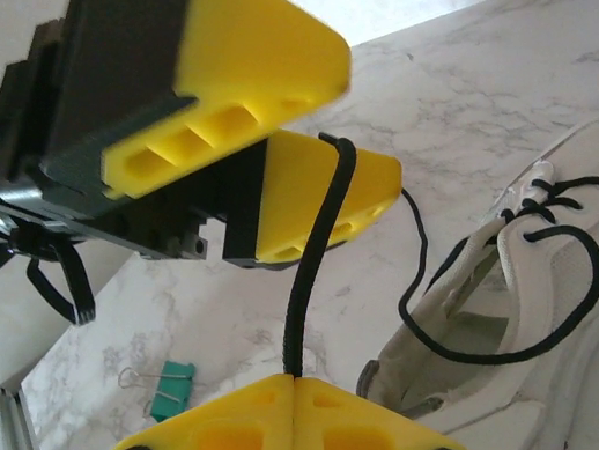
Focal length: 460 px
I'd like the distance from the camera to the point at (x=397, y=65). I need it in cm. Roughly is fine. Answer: 59 cm
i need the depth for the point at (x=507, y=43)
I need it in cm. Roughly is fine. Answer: 46 cm
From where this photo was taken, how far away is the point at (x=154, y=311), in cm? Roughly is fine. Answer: 53 cm
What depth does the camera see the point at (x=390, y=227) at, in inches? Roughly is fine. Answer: 15 in
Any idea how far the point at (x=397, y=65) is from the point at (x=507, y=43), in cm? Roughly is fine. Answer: 16 cm
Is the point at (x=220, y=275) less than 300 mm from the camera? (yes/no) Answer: no
